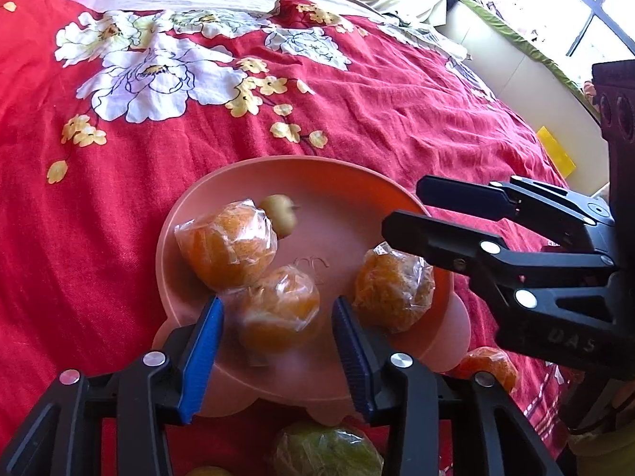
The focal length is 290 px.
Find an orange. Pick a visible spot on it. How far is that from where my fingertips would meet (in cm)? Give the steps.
Where the fingertips would meet: pixel (275, 311), depth ≈ 13.1 cm
Orange: pixel (280, 308), depth ≈ 10.8 cm
Forward = object depth - fingertip depth = 10.8 - 13.1 = -2.3 cm
Right of the fingertips ≈ 0.2 cm
Down from the fingertips ≈ -0.7 cm
Straight-line distance = √(forward² + right² + down²) = √((-2.3)² + 0.2² + (-0.7)²) = 2.4 cm
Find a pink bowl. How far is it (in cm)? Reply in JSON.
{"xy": [343, 199], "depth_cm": 17.8}
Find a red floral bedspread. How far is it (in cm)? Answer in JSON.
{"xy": [53, 128], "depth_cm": 16.1}
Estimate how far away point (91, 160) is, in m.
0.149
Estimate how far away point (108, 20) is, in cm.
26.3
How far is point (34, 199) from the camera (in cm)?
13.1
